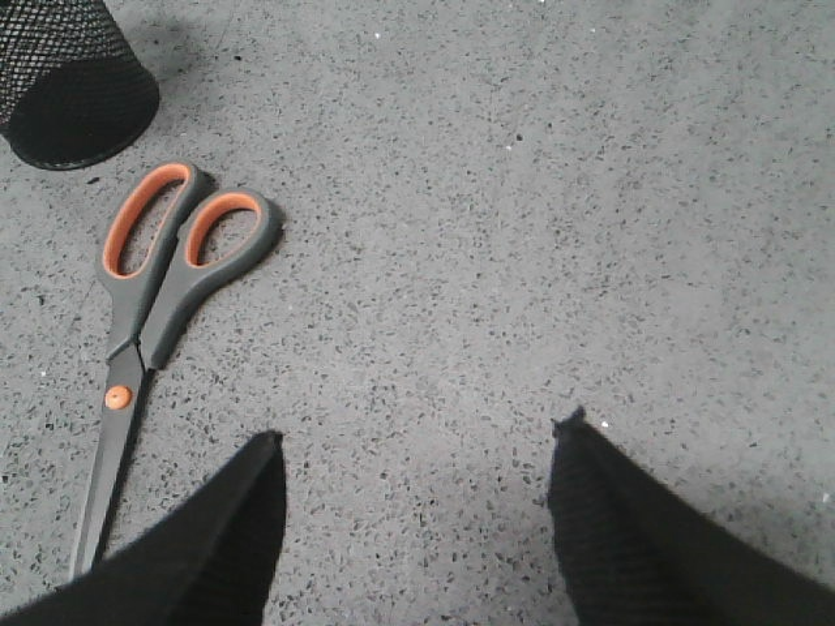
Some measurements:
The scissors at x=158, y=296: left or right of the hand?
left
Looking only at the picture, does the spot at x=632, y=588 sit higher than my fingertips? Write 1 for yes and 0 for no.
0
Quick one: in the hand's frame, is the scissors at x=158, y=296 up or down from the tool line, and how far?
2.6 cm down
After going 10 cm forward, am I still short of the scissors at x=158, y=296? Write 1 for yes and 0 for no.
1
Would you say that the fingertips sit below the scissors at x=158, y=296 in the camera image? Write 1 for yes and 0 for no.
1
